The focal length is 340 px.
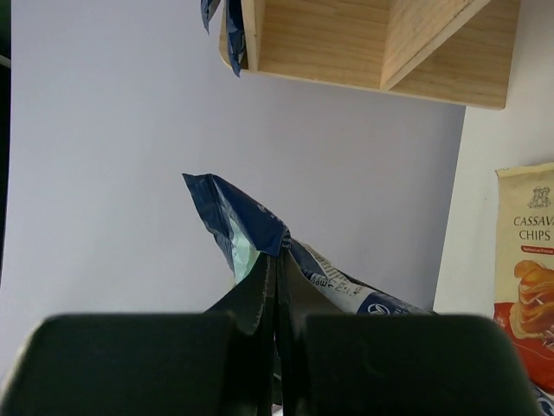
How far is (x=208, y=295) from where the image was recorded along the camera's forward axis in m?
0.739

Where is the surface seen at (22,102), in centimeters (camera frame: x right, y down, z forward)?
(-53.4, -22.6, 69.5)

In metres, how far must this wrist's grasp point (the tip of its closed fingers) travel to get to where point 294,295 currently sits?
0.059

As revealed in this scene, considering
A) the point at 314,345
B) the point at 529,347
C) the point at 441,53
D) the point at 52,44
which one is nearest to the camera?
the point at 314,345

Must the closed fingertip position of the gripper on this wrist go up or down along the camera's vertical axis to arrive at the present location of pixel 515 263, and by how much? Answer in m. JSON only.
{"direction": "down", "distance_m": 0.047}

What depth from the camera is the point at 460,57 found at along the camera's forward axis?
1.809 ft

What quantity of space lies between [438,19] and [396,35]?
13.9cm

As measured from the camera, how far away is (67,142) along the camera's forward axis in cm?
70.5

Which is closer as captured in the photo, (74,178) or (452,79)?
(452,79)

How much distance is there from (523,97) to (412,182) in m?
0.253

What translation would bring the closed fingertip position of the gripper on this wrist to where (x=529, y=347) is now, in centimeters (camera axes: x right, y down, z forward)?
(29.4, 13.9, 24.4)

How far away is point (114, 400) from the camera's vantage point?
2.9 centimetres

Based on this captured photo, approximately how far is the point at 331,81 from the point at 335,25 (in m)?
0.089

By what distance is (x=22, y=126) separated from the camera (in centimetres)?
69.9

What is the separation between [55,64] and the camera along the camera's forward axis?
0.688 meters

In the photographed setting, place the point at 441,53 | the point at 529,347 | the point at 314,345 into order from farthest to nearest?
the point at 441,53
the point at 529,347
the point at 314,345

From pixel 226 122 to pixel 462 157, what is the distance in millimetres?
479

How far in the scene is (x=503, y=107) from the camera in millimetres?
558

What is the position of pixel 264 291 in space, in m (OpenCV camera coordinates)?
(-0.004, 0.022, 0.094)

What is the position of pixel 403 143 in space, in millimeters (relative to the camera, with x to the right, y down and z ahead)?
(262, -144, 716)

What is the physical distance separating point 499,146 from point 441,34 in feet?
0.946

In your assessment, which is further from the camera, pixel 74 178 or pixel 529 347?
pixel 74 178

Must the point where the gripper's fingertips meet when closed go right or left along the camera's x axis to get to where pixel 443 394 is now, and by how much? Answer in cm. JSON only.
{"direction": "right", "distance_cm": 1.6}

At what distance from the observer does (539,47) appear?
1.640 ft

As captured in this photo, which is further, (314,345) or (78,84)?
(78,84)

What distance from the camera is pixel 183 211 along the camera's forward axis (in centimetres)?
72.1

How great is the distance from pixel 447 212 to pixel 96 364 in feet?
2.627
